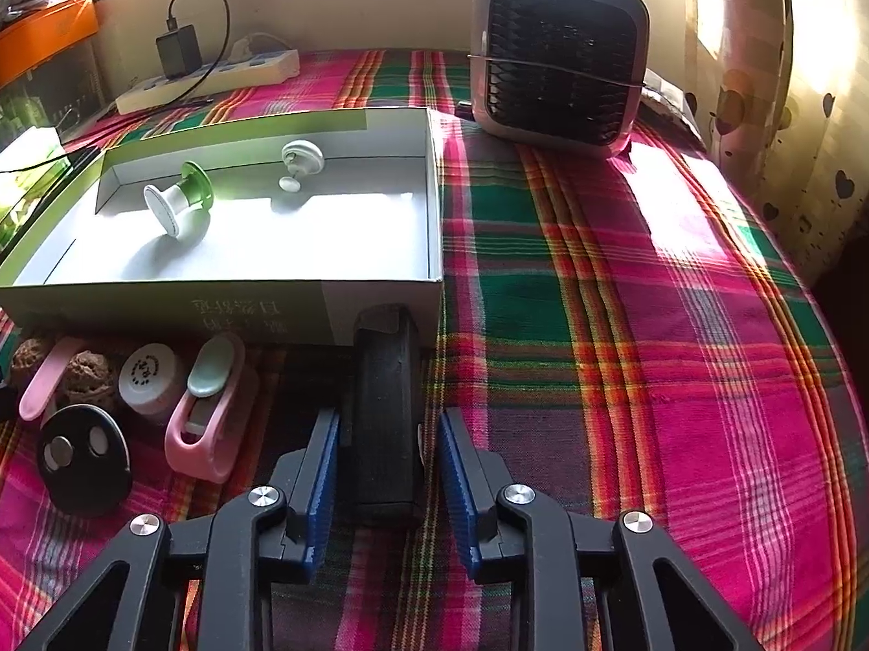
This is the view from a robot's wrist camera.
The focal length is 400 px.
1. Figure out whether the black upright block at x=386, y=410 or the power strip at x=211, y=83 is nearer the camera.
The black upright block, I think.
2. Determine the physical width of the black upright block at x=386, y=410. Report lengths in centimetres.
Something like 2.0 centimetres.
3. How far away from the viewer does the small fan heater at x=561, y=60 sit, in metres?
Approximately 0.190 metres.
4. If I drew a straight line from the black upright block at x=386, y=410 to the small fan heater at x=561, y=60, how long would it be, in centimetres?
They're about 22.9 centimetres apart.
